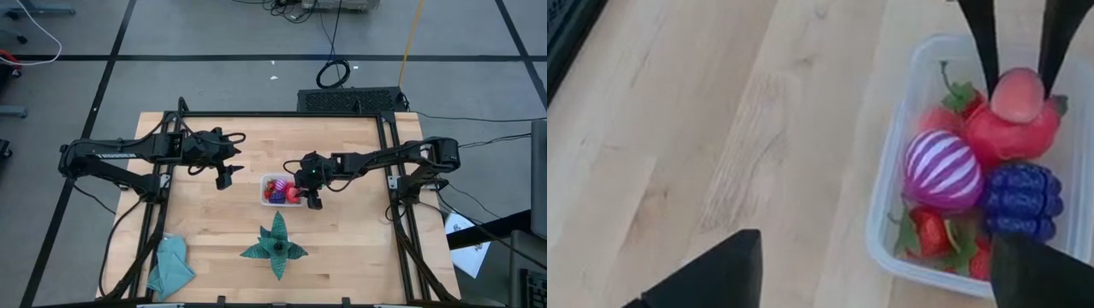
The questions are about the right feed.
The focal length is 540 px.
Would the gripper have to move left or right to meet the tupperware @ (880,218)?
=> Right
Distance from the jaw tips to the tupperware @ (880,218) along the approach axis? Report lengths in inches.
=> About 7.2 inches
